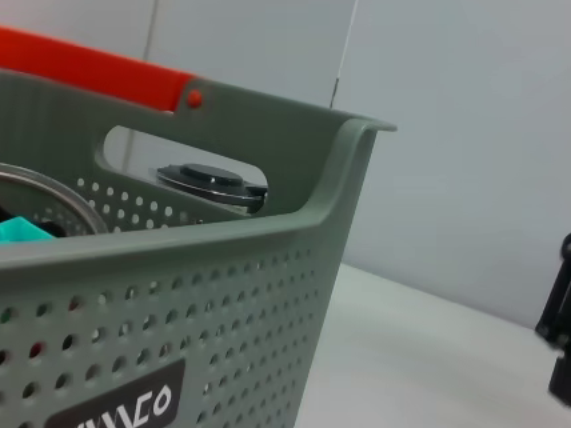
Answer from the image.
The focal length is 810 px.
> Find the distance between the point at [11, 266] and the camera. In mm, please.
165 mm.
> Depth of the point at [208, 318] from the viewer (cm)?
25.6 cm.
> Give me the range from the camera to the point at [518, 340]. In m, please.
0.811 m.
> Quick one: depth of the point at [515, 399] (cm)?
64.3 cm.
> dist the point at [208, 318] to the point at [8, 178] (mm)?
100 mm.
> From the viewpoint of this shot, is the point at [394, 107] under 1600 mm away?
Yes.
